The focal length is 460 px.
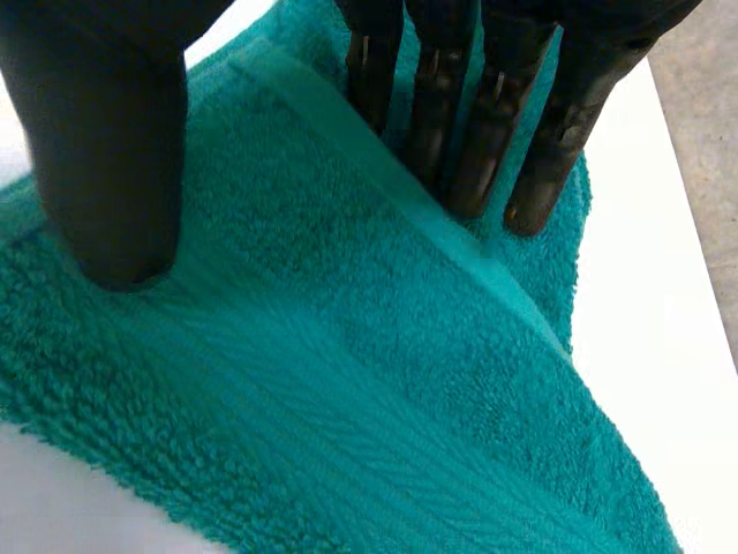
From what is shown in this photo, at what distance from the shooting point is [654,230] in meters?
0.43

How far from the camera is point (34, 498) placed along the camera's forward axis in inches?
3.68

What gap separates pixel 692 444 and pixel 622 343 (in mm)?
119

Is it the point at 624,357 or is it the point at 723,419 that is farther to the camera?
the point at 723,419

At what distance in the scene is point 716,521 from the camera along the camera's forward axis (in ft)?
1.09

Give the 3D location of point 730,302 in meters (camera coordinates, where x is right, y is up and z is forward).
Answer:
(0.425, -0.034, 0.522)

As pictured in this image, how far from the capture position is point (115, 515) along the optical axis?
0.328 ft

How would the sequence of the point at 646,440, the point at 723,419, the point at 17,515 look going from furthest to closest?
1. the point at 723,419
2. the point at 646,440
3. the point at 17,515

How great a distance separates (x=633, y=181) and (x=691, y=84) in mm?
306

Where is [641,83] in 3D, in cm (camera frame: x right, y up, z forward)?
(35.8, 24.5, 58.2)

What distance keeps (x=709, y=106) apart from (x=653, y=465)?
0.52 meters

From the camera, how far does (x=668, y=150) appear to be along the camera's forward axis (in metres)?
0.58

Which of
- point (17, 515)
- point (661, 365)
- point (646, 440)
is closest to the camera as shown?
point (17, 515)

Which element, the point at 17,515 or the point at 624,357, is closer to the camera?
the point at 17,515

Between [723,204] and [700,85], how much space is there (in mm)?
172

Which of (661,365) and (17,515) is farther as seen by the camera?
(661,365)

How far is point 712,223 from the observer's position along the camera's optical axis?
55.4cm

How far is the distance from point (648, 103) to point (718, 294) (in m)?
0.26

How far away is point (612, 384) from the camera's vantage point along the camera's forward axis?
10.90 inches

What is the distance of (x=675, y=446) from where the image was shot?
318 mm

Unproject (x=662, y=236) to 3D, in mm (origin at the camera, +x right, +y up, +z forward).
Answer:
(295, 37, 446)

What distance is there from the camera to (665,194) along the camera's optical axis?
502 millimetres

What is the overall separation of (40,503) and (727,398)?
557 millimetres
